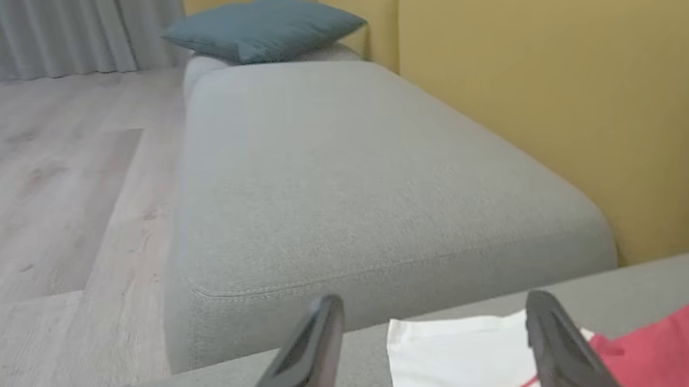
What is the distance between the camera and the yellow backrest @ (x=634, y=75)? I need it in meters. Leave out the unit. 0.57
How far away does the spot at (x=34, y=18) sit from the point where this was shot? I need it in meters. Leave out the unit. 3.20
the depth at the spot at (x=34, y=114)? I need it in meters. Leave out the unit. 2.52
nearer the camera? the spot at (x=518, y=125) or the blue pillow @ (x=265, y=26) spot at (x=518, y=125)
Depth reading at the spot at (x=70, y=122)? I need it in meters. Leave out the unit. 2.35
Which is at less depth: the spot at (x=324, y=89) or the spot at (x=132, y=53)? spot at (x=324, y=89)
